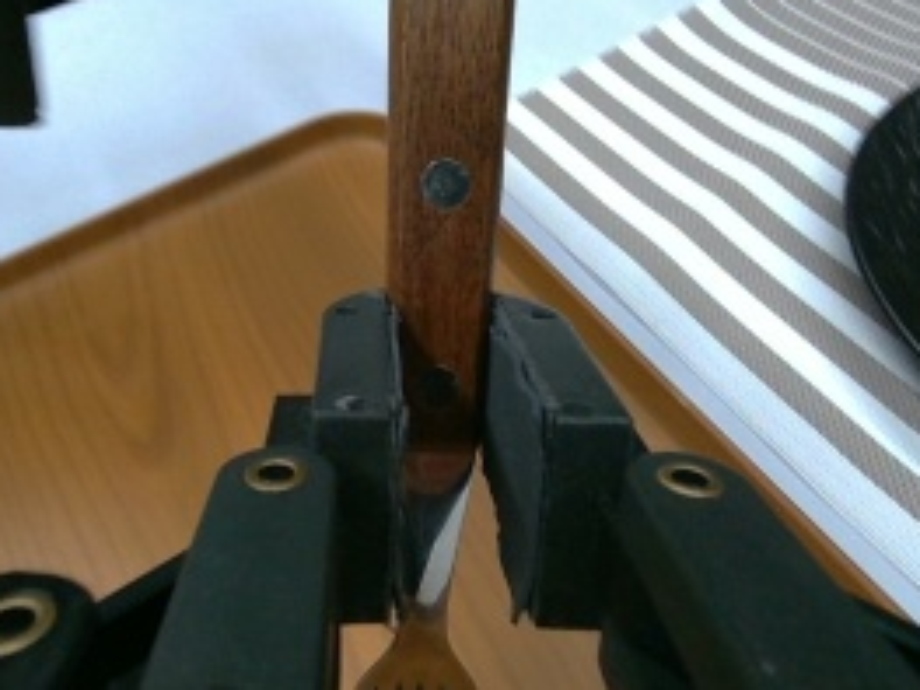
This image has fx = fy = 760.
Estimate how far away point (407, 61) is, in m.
0.080
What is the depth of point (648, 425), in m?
0.225
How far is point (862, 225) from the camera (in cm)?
23.8
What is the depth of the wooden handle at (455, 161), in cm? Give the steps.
Physical span ~ 1.2 cm
Edges: (390, 160), (502, 163)
Span in pixels = sqrt((502 - 390)**2 + (163 - 160)**2) = 112 px
Distance = focal length * physical span / span in pixels = 760 * 1.2 / 112 = 8.1 cm
